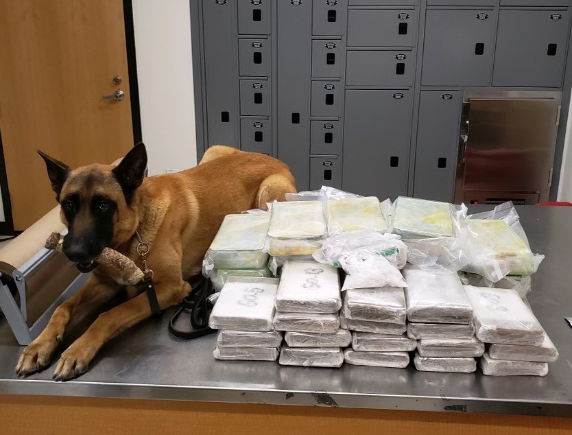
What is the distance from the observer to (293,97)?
3.94m

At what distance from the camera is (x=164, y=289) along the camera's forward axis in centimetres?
140

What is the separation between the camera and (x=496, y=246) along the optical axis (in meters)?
1.34

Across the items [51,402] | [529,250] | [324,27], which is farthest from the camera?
[324,27]

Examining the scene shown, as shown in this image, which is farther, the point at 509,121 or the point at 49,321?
the point at 509,121

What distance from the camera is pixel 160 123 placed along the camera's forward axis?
4055mm

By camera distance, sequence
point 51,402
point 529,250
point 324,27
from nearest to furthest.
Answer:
1. point 51,402
2. point 529,250
3. point 324,27

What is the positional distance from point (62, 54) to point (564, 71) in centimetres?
374

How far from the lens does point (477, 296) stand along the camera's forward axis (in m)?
1.20

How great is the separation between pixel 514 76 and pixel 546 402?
3.34m

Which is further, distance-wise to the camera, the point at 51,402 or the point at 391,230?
the point at 391,230

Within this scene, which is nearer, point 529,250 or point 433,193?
point 529,250

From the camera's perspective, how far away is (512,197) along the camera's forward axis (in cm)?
406

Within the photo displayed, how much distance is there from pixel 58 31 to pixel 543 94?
364 centimetres

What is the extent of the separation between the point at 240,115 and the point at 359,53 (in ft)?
3.33

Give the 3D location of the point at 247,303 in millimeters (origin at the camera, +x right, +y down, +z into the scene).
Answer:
(-87, 198, 1178)

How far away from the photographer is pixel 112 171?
1315 mm

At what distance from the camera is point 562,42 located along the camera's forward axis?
12.2 ft

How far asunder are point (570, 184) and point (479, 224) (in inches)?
110

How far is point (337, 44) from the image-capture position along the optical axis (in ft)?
12.5

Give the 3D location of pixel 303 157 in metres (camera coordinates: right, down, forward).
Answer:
(0.14, -0.48, 4.06)

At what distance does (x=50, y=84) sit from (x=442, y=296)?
147 inches

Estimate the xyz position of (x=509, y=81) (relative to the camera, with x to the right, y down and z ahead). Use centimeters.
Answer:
(167, -101, 382)
